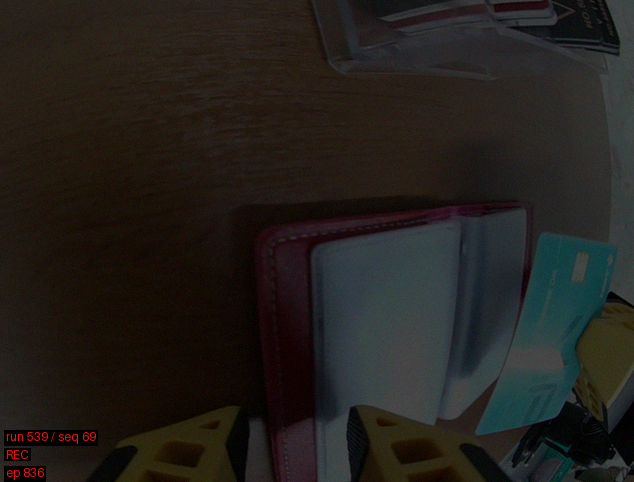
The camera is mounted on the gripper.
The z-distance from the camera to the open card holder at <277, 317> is 84 mm.
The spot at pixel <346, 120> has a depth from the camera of 88 mm.
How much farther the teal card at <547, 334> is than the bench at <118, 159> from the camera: 34 mm.
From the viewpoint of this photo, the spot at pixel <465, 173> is 118 mm away.
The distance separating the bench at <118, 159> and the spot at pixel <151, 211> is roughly 14 mm.
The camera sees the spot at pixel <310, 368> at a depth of 89 mm.
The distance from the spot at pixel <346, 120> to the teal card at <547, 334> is 106 mm.
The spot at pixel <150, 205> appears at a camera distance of 69 mm.
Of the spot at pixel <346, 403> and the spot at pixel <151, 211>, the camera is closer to the spot at pixel <151, 211>.
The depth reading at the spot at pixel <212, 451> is 63 mm.
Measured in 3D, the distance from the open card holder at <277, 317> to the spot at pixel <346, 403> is 39 mm.
